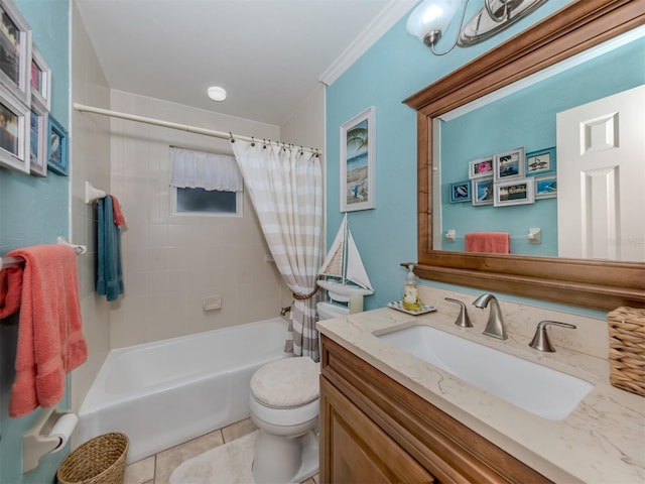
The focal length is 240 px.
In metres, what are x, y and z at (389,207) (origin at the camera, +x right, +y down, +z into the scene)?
(0.37, -0.19, 1.33)

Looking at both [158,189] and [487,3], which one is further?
[158,189]

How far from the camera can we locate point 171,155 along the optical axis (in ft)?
6.87

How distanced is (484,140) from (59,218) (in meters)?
1.81

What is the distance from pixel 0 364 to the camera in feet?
2.23

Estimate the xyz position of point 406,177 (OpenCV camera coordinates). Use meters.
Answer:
(0.43, -0.33, 1.23)

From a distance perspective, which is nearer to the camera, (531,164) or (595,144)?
(595,144)

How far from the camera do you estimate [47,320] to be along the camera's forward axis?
0.65 metres

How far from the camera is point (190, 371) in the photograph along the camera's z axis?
2.05 metres

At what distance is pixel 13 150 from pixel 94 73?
1.29 metres

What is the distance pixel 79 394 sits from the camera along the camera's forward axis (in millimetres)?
1254

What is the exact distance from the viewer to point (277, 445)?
123 cm

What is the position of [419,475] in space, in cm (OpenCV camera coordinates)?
(23, 54, 56)

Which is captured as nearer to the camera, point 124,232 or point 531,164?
point 531,164

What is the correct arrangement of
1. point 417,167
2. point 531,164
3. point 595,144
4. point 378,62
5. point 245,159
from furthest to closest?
point 245,159 > point 378,62 > point 417,167 > point 531,164 > point 595,144

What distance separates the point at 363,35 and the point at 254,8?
24.0 inches

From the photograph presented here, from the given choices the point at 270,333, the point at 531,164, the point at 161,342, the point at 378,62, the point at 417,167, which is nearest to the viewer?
the point at 531,164

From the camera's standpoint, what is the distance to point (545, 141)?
0.77 meters

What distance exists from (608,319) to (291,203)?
1591mm

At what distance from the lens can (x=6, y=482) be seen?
2.31 ft

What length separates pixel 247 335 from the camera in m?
2.35

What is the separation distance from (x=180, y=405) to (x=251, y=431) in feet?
1.56

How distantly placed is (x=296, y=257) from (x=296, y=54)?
4.43 feet
